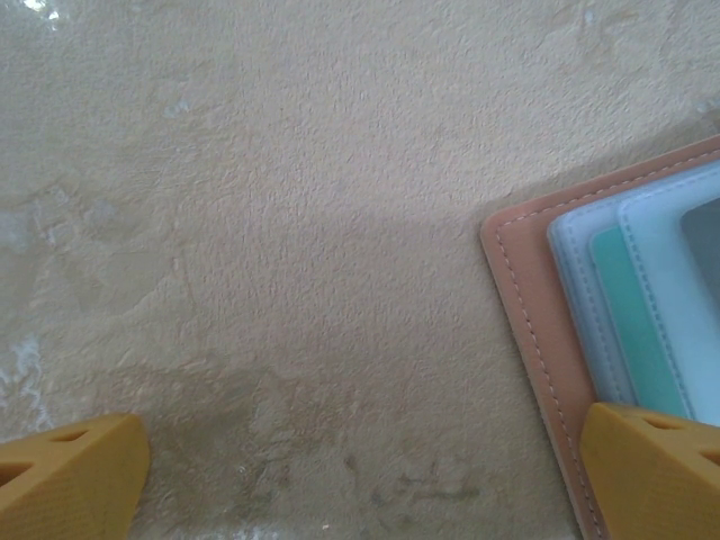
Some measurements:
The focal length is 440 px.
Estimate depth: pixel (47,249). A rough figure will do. 10cm.
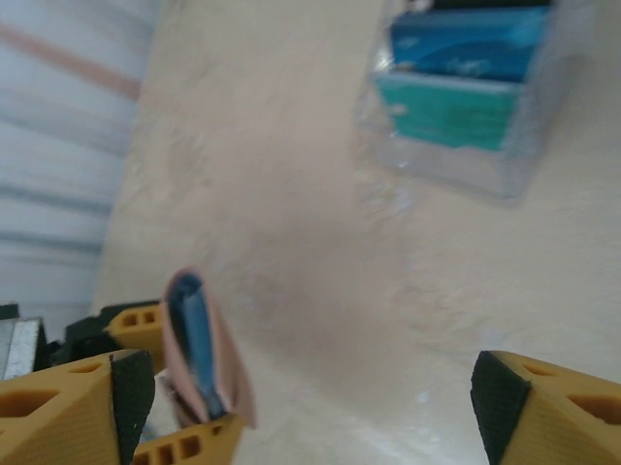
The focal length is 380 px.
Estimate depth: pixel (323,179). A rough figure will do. 33cm.
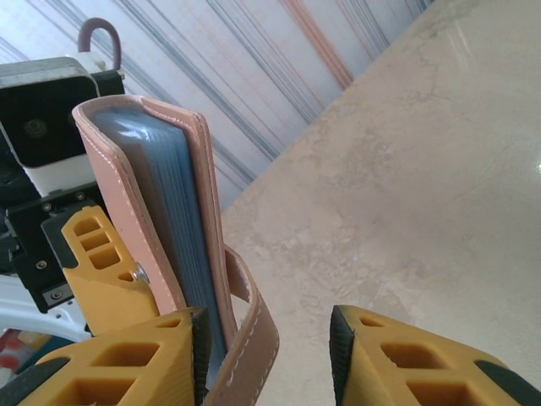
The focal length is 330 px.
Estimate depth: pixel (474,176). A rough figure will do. 36cm.
